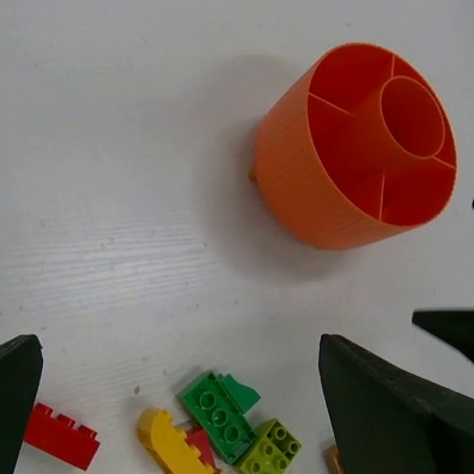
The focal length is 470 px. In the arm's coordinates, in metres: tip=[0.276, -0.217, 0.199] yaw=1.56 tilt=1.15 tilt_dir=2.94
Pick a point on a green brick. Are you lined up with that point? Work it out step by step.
Green brick: pixel (206, 400)
Going straight down, the gripper lands at: (75, 373)
Gap right in the picture ≈ 0.095 m
Gap up in the picture ≈ -0.018 m
Picture right, in the arm's axes = (cos(yaw), sin(yaw)) = (cos(1.56), sin(1.56)) = (0.011, 1.000)
Picture up, in the arm's axes = (-sin(yaw), cos(yaw)) = (-1.000, 0.011)
Move = gap right × picture right + gap up × picture up = 0.095 × (0.011, 1.000) + (-0.018) × (-1.000, 0.011) = (0.019, 0.095) m
New position = tip + move = (0.276, -0.217) + (0.019, 0.095) = (0.295, -0.122) m
Distance to move = √(0.019² + 0.095²) = 0.097 m
Lined up (within 0.02 m)? 0.097 ≥ 0.02, so no
